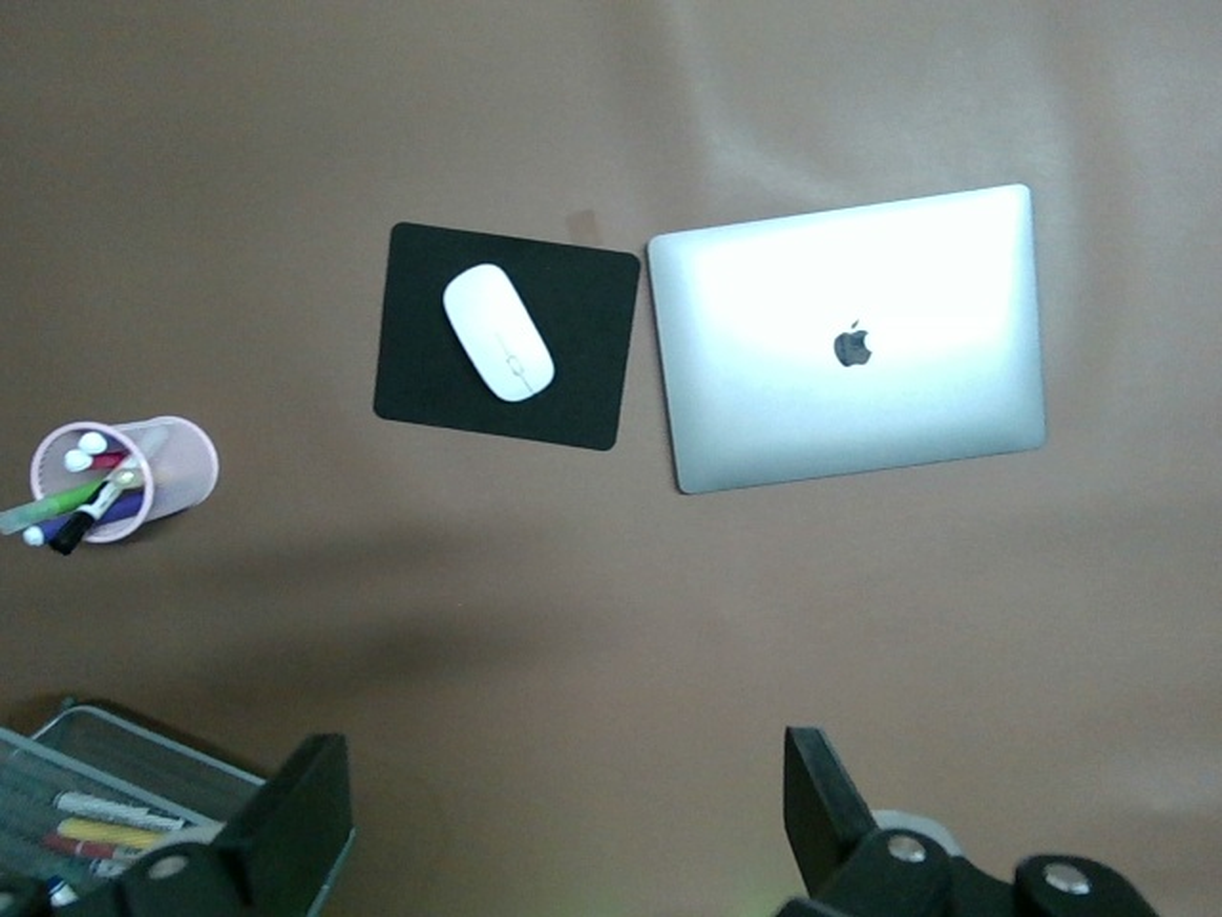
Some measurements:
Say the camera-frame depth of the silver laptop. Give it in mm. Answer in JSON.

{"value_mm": 593}

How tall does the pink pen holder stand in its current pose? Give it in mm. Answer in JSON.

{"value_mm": 95}

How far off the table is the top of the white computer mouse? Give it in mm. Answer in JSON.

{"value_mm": 22}

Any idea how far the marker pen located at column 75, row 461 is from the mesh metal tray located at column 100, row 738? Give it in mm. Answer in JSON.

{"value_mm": 281}

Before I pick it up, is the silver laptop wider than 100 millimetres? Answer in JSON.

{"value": true}

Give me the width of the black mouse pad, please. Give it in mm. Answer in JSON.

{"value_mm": 203}

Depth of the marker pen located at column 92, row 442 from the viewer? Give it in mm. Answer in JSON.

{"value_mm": 512}

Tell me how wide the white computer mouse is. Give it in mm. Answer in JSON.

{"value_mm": 58}

